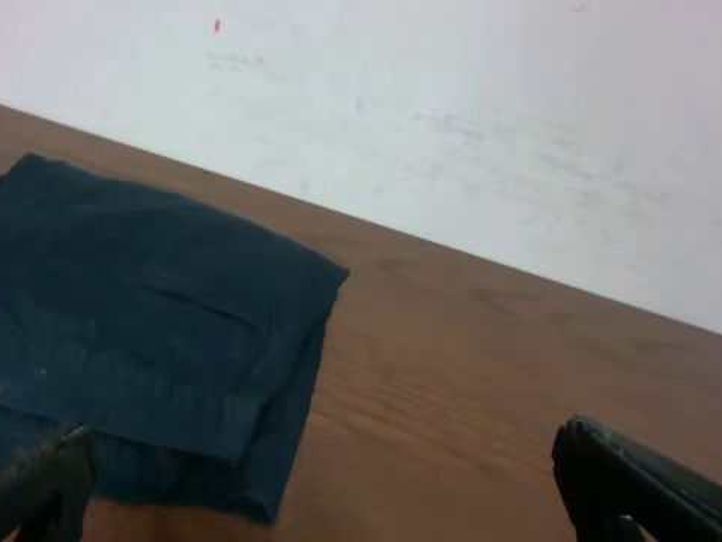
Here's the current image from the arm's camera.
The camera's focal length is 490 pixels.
Input: For this image, determine the depth of the white wall near (x=445, y=122). Round it. Write numbers in words.
Output: Fifty-five centimetres
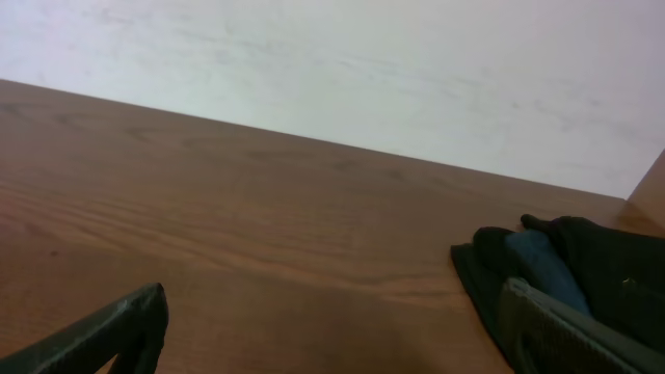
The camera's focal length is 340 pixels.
Input: For this image, determine the depth of the white wall near (x=343, y=72). Round it. Write numbers in words.
Output: Fifty-four centimetres
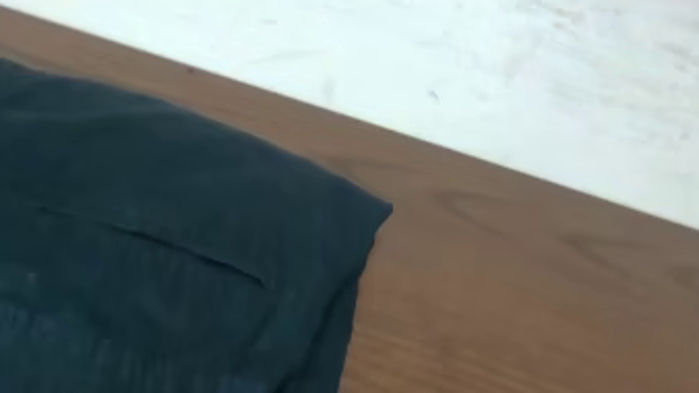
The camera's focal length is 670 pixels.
Input: For this image, determine the depth of the white wall near (x=613, y=21). Round it. Write numbers in words.
Output: Fifty-four centimetres
